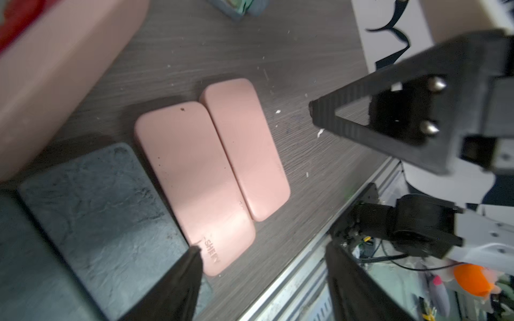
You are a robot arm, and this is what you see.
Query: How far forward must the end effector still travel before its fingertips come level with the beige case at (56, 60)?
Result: About 3.9 centimetres.
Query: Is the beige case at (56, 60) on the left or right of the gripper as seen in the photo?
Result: Left.
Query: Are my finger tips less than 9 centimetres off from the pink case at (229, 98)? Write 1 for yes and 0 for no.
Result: 0
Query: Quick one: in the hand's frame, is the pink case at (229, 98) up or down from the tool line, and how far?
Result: 5.0 centimetres up.
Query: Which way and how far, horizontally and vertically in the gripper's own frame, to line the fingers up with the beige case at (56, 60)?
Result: 10.4 centimetres to the left; 8.7 centimetres up.
